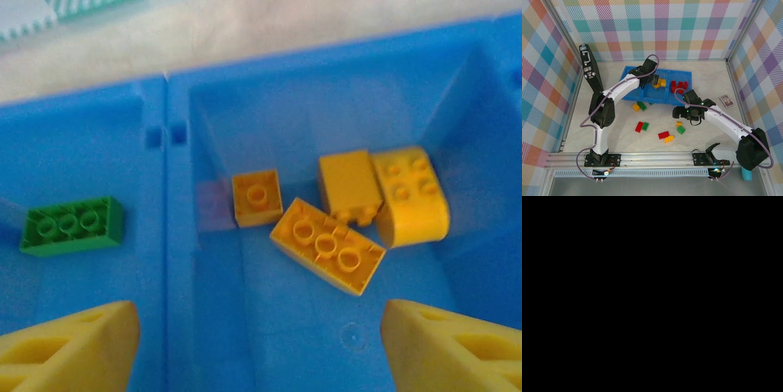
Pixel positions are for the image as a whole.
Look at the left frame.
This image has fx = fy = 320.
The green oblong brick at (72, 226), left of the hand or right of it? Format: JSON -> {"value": "left"}
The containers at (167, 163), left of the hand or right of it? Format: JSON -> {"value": "left"}
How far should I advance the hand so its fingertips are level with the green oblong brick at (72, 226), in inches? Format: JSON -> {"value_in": 5}
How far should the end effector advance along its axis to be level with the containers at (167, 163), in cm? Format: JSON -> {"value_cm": 6}
